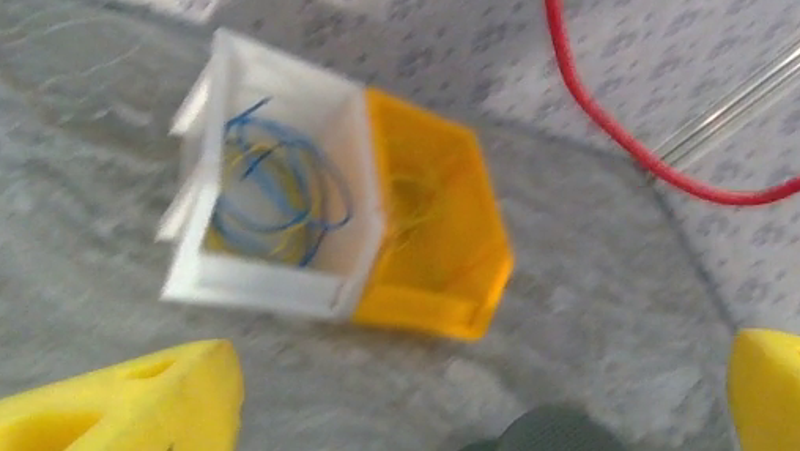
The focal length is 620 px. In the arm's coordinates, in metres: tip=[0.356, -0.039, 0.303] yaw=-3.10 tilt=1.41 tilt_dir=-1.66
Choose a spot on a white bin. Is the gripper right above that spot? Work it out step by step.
White bin: pixel (356, 160)
Going straight down, the gripper lands: below the picture
Offset right in the picture: about 0.056 m
Offset up in the picture: about 0.294 m
Picture right, in the arm's axes = (cos(yaw), sin(yaw)) = (cos(-3.10), sin(-3.10)) = (-0.999, -0.042)
Picture up, in the arm's axes = (-sin(yaw), cos(yaw)) = (0.042, -0.999)
Move = offset right * picture right + offset up * picture up = 0.056 * (-0.999, -0.042) + 0.294 * (0.042, -0.999) = (-0.044, -0.296) m
Goal = tip + move = (0.356, -0.039) + (-0.044, -0.296) = (0.312, -0.335) m
Length of the move = sqrt((-0.044)^2 + (-0.296)^2) = 0.299 m
Lined up (within 0.02 m)? 0.299 >= 0.02, so no
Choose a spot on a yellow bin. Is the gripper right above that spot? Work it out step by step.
Yellow bin: pixel (432, 278)
Going straight down, the gripper lands: below the picture
Offset right in the picture: about 0.174 m
Offset up in the picture: about 0.291 m
Picture right, in the arm's axes = (cos(yaw), sin(yaw)) = (cos(-3.10), sin(-3.10)) = (-0.999, -0.042)
Picture up, in the arm's axes = (-sin(yaw), cos(yaw)) = (0.042, -0.999)
Move = offset right * picture right + offset up * picture up = 0.174 * (-0.999, -0.042) + 0.291 * (0.042, -0.999) = (-0.162, -0.298) m
Goal = tip + move = (0.356, -0.039) + (-0.162, -0.298) = (0.194, -0.337) m
Length of the move = sqrt((-0.162)^2 + (-0.298)^2) = 0.339 m
Lined up (within 0.02 m)? 0.339 >= 0.02, so no
